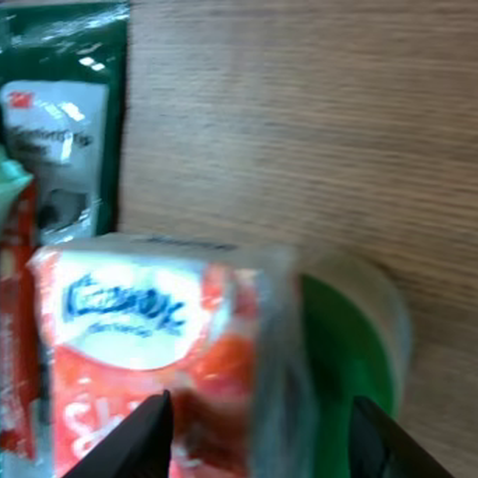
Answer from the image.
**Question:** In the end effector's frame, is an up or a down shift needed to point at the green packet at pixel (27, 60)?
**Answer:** up

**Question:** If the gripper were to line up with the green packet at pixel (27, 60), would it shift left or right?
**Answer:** left

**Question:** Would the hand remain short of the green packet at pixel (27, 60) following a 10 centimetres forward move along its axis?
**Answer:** yes

